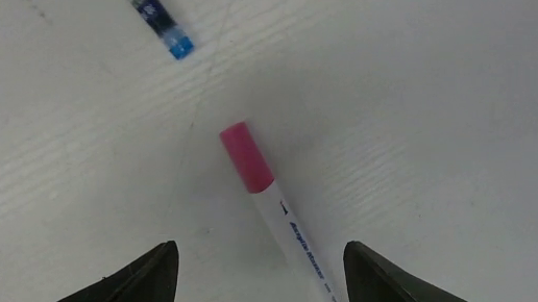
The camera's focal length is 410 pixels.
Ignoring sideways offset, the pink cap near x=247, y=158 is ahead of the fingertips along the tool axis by 41 mm.
